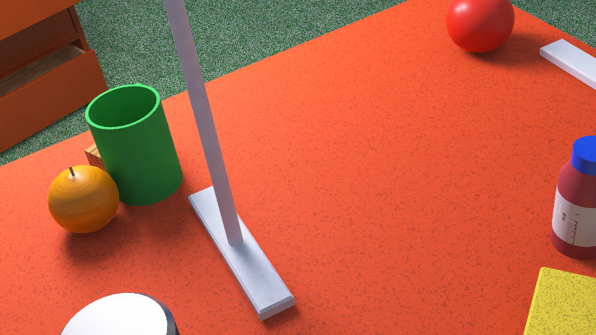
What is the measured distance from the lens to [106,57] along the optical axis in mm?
2338

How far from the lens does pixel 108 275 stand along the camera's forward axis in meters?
0.632

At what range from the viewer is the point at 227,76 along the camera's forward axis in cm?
84.6

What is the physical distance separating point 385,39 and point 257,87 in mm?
164

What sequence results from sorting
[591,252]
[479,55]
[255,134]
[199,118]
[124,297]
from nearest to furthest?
1. [124,297]
2. [199,118]
3. [591,252]
4. [255,134]
5. [479,55]

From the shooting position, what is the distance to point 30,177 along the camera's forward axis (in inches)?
29.48

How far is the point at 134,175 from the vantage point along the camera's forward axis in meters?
0.671

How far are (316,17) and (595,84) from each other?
5.543 ft

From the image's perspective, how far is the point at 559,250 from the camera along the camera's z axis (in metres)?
0.588

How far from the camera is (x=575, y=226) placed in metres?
0.561

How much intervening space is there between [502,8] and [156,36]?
5.832ft

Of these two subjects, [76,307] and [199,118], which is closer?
[199,118]

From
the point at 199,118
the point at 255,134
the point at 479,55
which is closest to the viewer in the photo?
the point at 199,118

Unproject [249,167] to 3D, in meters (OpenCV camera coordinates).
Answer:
(-0.047, 0.000, 0.718)

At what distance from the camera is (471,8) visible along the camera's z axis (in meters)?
0.775

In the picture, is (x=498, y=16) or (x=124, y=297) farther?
(x=498, y=16)

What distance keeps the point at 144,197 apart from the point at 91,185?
59 mm

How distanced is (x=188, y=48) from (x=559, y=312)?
1.013 ft

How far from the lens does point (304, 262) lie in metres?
0.615

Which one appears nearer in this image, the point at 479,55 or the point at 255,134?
the point at 255,134

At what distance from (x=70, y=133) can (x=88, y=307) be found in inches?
65.82

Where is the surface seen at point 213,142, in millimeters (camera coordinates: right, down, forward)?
(-62, -19, 551)

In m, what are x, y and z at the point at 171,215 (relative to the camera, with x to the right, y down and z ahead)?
(-0.116, 0.044, 0.680)
